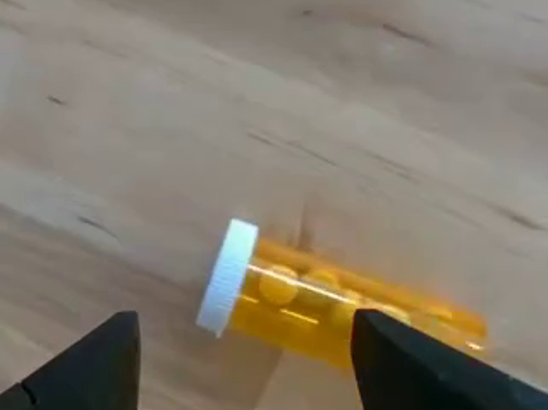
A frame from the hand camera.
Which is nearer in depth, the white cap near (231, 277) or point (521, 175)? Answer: the white cap near (231, 277)
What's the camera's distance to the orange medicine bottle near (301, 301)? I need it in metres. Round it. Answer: 0.14 m
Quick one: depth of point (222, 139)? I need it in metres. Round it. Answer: 0.14 m
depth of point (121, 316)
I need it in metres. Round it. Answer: 0.10 m
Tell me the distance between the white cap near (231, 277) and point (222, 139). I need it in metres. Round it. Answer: 0.04 m
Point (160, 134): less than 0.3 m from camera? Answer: yes
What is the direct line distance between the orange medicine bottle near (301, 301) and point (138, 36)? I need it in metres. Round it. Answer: 0.08 m
